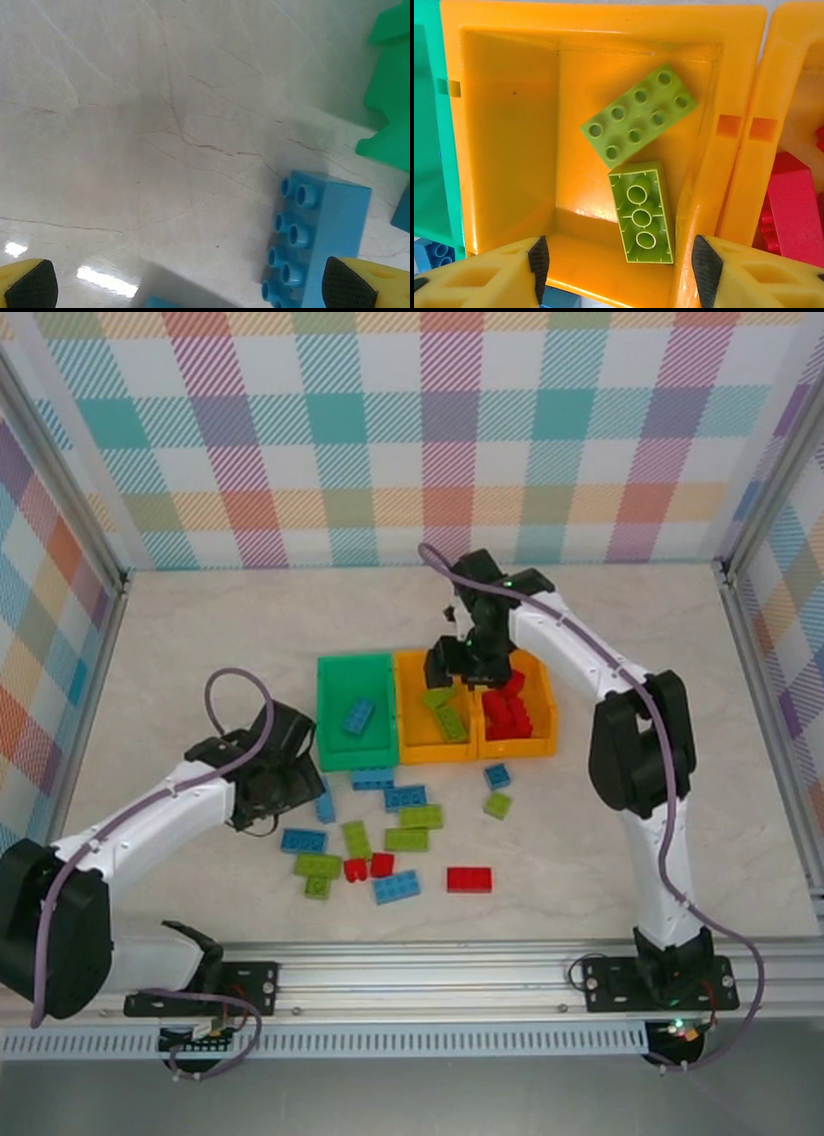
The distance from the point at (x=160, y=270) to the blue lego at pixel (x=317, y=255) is 0.069 m.
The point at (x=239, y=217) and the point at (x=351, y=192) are 0.049 m apart.
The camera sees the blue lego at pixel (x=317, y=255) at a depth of 0.130 m.
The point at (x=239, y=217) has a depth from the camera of 0.154 m.
